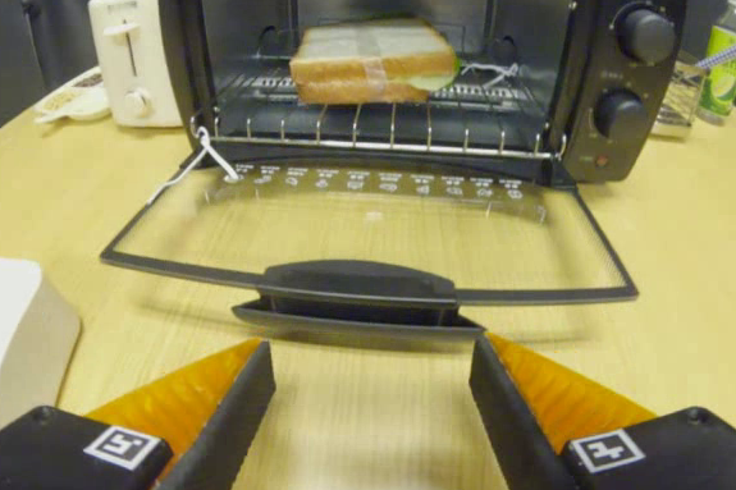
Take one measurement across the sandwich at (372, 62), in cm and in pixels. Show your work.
Real span ≈ 10.7 cm
Edges: (289, 66), (457, 59)
Span in pixels = sqrt((457 - 289)^2 + (66 - 59)^2) = 168 px
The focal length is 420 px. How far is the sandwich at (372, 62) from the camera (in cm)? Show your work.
Depth = focal length * real span / span in pixels = 420 * 10.7 / 168 = 26.8 cm
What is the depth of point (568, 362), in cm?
18.5
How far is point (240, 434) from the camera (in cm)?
10.0
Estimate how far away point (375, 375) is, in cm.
18.3
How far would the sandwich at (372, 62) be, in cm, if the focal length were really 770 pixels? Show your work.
Depth = focal length * real span / span in pixels = 770 * 10.7 / 168 = 49.0 cm
